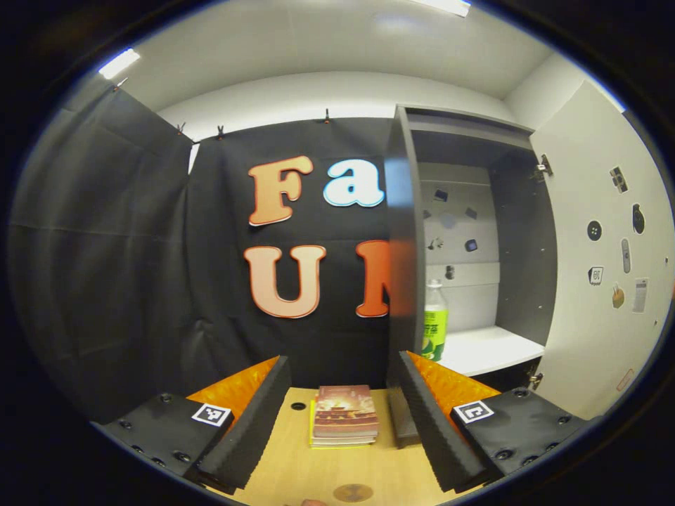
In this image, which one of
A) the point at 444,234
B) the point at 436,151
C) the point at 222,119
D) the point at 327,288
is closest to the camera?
the point at 436,151

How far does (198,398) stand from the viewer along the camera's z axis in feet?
0.240

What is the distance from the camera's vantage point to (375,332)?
0.809m

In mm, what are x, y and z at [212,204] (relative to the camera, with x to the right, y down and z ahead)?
(-569, -251, 893)

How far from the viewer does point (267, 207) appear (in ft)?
2.937

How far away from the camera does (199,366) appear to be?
0.703 meters

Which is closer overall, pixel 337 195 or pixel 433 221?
pixel 433 221

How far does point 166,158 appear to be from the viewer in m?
0.693

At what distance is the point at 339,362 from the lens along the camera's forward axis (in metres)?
0.815

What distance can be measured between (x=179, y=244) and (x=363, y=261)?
0.791 meters

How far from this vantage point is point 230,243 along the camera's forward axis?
914mm

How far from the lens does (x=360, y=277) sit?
0.827 meters

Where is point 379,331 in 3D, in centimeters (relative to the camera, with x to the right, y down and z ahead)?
(16.1, 34.3, 80.7)

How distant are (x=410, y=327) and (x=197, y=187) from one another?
3.512 feet

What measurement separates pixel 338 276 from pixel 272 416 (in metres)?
0.748

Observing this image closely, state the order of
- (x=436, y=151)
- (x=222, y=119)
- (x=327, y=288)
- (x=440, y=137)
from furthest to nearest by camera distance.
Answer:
(x=222, y=119)
(x=327, y=288)
(x=436, y=151)
(x=440, y=137)

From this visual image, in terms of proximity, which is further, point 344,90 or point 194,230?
point 344,90

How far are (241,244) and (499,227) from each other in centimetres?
99.4

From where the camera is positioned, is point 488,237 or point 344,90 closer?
point 488,237

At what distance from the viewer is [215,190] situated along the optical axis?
2.961 feet

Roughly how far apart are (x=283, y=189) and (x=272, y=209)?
110 millimetres

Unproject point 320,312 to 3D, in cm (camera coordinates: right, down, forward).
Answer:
(-6.7, 25.9, 83.6)

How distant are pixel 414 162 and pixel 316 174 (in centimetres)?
59.4
